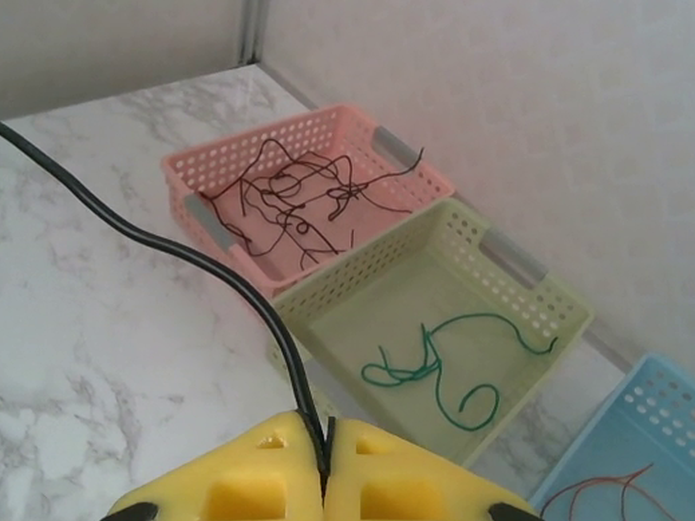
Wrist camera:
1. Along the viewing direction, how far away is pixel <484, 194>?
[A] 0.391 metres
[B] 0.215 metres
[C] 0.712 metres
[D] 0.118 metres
C
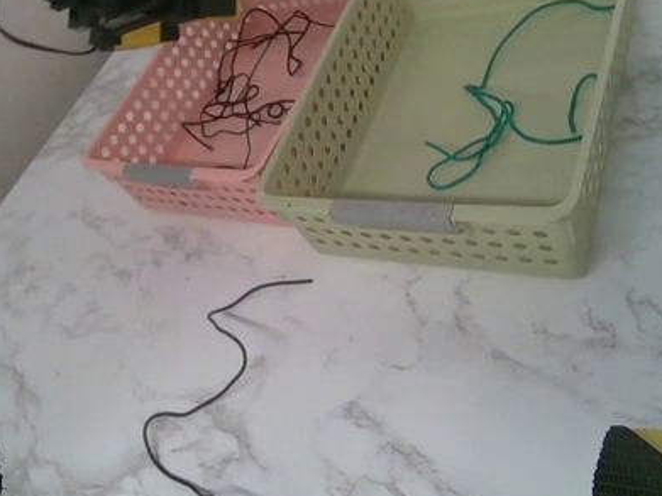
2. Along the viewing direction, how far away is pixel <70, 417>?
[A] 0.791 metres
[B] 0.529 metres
B
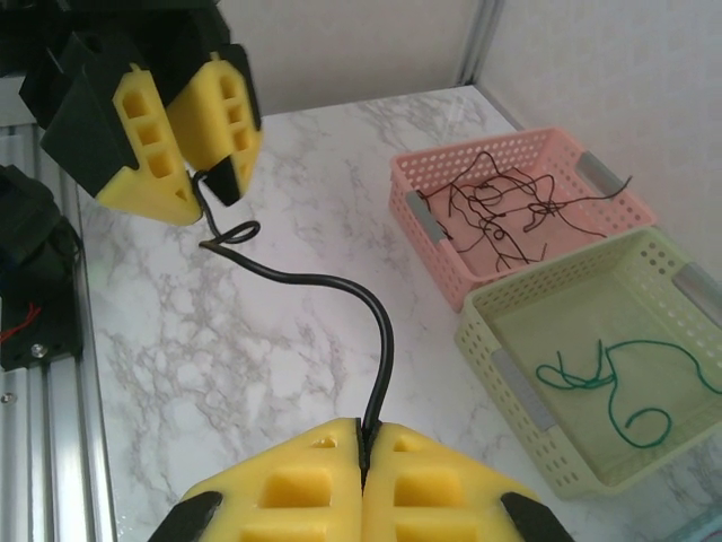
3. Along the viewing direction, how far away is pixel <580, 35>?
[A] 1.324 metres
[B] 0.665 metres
B
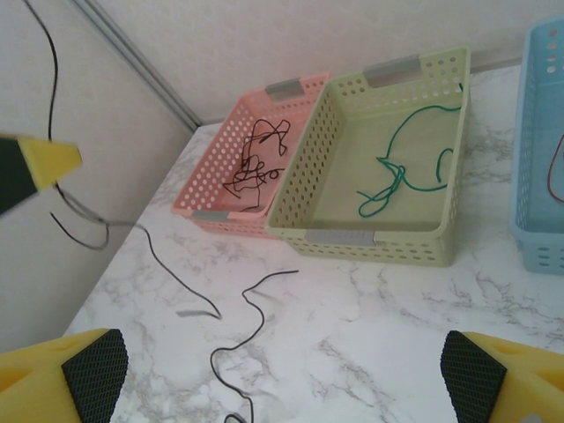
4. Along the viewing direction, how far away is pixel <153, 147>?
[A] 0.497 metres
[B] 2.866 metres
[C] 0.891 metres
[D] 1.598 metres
C
